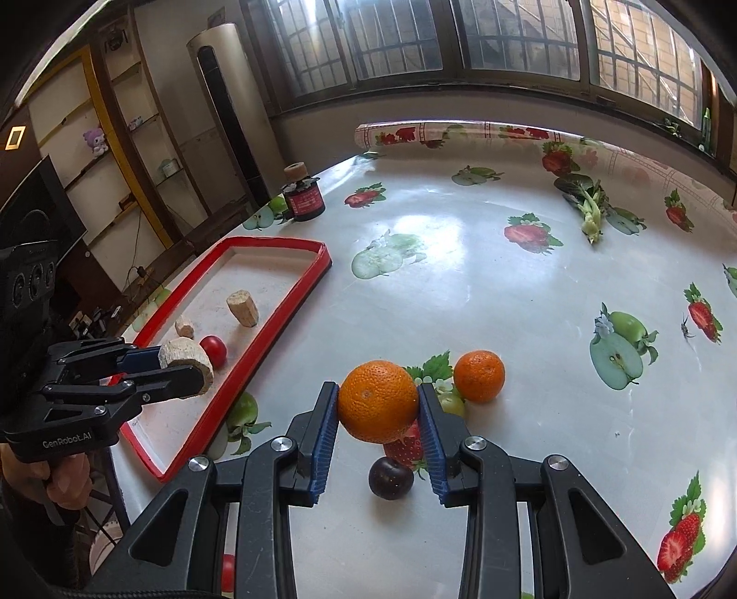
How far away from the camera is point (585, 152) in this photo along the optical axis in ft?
1.118

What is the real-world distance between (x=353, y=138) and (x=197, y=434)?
1.757 m

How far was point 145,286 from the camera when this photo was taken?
4.612ft

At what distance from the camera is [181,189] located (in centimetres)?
151.4

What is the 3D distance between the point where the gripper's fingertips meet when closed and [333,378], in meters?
0.106

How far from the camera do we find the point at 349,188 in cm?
48.4

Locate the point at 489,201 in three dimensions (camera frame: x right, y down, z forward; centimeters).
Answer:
(16.5, -16.8, 36.3)

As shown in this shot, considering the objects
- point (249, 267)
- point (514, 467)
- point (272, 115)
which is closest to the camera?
point (514, 467)

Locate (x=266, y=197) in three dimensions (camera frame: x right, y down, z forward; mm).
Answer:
(-787, -866, 1812)

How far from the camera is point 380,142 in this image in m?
0.496

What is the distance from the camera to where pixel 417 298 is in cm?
26.7

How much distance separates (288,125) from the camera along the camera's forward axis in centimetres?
163.5

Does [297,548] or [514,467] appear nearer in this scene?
[514,467]

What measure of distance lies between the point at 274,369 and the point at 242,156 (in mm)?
1912

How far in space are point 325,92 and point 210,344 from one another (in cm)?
191.9

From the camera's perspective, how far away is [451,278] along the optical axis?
10.85 inches

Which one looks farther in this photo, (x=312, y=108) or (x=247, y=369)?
(x=312, y=108)

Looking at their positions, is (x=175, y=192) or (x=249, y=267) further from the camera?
(x=175, y=192)

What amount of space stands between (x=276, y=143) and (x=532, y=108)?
1.666 metres

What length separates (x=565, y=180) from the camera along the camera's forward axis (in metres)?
0.344

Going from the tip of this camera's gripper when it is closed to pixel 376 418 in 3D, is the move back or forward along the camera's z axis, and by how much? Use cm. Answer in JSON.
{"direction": "back", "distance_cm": 2.5}

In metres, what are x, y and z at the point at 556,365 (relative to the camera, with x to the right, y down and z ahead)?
(0.143, 0.038, 0.190)

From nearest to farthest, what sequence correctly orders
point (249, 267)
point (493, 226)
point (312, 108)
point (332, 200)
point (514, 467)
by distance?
1. point (514, 467)
2. point (493, 226)
3. point (249, 267)
4. point (332, 200)
5. point (312, 108)

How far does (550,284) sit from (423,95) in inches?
51.54

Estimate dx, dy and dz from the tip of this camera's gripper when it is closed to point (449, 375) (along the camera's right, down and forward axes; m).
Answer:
(0.055, 0.008, 0.079)

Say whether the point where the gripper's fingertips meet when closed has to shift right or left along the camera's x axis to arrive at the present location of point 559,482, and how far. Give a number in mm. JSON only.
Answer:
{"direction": "right", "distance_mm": 49}

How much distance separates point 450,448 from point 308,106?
2.016 m
